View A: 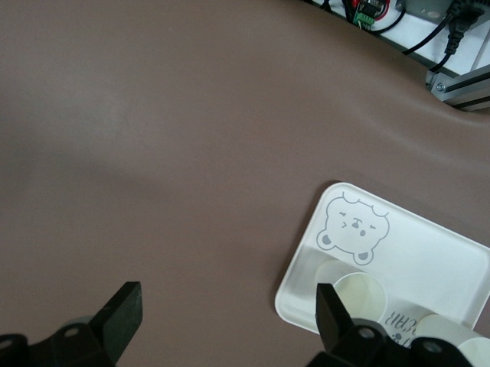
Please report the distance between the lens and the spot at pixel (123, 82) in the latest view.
15.9 inches

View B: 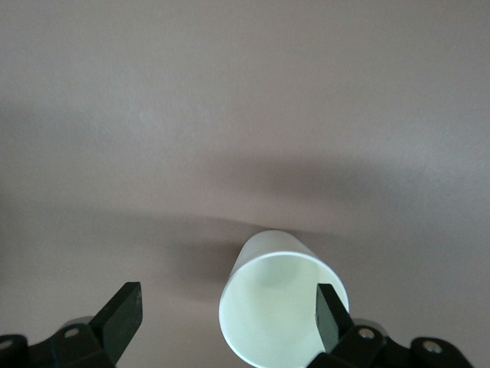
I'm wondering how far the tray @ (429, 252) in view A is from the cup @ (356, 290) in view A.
5.5 inches

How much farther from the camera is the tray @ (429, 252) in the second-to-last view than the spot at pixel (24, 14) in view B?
8.8 inches

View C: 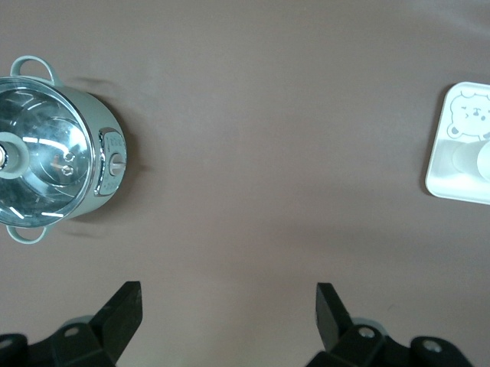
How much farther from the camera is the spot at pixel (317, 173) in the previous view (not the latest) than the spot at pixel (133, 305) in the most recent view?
4.1 inches

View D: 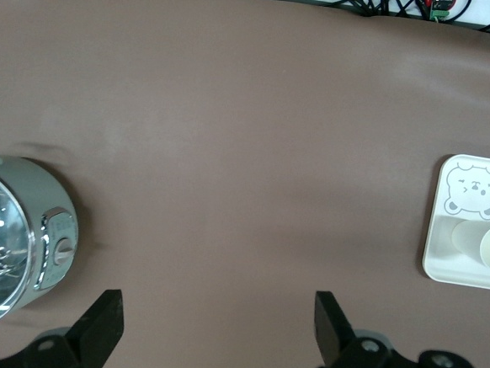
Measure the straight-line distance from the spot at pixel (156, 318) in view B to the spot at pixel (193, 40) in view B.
9.3 inches

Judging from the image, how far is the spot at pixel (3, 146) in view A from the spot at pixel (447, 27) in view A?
25.7 inches

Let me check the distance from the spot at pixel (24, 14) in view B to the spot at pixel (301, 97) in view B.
8.8 inches

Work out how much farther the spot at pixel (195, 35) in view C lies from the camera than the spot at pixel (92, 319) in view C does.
17.6 inches

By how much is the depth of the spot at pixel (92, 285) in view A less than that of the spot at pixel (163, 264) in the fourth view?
5.9 inches

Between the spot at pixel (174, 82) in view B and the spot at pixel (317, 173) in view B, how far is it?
5.4 inches

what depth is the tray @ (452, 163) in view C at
22.8 inches

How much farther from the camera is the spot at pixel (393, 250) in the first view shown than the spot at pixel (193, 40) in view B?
8.4 inches

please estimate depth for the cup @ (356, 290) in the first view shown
16.1 inches

